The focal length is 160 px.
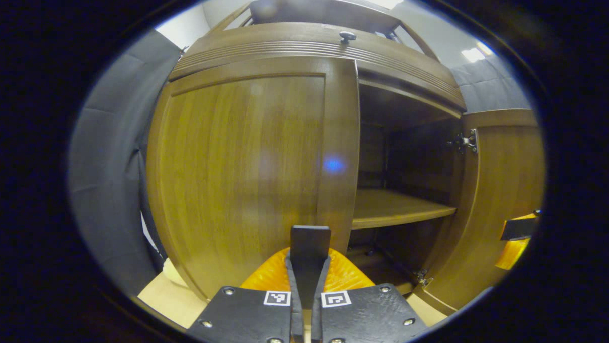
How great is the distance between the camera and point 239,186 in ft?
0.482

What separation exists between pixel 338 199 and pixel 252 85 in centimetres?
15.7

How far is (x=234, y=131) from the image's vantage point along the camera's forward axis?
144 millimetres

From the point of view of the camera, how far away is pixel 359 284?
6.9cm

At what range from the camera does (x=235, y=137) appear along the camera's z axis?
0.144m

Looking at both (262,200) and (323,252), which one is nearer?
(323,252)

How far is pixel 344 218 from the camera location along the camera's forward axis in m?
0.142

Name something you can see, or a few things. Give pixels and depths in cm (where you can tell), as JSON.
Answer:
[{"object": "dark upright handle", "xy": [310, 242], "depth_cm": 11.0}, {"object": "brown wooden shoe cabinet", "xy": [311, 43]}, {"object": "small round knob", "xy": [346, 36]}]

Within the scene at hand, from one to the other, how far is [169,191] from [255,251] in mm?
137

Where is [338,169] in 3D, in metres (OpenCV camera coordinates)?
(0.031, -0.002, 0.141)

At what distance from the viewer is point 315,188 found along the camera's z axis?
14.5 centimetres

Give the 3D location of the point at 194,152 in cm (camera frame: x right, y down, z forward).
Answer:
(-11.9, -2.4, 14.4)

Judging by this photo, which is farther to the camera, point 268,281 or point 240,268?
point 240,268

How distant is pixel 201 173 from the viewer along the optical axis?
0.146 m

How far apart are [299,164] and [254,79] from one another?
0.380 feet

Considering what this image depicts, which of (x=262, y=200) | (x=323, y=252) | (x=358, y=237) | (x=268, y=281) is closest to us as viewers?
(x=268, y=281)

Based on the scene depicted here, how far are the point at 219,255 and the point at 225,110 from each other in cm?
19.1

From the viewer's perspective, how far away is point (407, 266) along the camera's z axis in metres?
0.291
